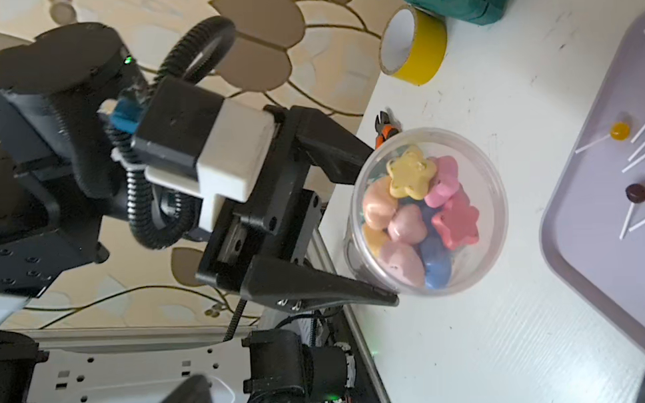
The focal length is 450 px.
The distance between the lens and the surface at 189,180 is 21.6 cm.
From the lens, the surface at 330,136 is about 27.0 cm away.
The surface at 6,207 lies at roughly 31.7 cm from the camera.
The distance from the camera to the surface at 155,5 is 63.2 cm.
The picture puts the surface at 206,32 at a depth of 21.9 cm.
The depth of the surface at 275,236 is 27.2 cm.
